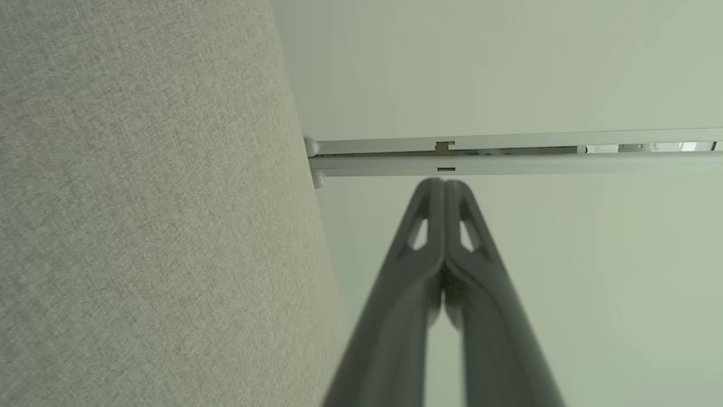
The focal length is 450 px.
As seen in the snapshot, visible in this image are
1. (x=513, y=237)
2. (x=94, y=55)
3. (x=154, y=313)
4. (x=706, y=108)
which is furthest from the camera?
(x=513, y=237)

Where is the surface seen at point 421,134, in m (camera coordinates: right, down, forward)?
(0.111, -0.129, 0.813)

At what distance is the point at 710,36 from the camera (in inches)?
23.79

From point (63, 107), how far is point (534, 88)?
69.5 cm

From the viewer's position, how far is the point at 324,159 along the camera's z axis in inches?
34.73

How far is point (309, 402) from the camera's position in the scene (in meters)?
0.451

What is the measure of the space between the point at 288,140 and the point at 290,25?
16.78 inches

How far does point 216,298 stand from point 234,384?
0.065 meters

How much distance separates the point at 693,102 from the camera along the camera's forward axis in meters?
0.660

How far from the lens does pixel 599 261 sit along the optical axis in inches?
33.59

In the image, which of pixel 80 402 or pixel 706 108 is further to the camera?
pixel 706 108

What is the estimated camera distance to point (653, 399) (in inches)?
39.35

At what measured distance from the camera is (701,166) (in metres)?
0.700

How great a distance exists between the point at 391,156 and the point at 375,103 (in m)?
0.110

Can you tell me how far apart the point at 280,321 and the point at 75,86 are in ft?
0.805

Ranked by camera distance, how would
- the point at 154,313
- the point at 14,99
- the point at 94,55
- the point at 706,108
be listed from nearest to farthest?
the point at 14,99 < the point at 94,55 < the point at 154,313 < the point at 706,108

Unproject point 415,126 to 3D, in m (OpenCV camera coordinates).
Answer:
(0.100, -0.143, 0.807)

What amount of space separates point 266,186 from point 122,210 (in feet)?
0.477

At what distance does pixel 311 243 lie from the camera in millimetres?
463

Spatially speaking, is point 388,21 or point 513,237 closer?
point 388,21

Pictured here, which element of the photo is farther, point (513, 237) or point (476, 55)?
point (513, 237)

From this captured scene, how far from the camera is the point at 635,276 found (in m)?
0.851

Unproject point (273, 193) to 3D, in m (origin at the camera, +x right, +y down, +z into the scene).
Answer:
(-0.069, -0.009, 0.374)
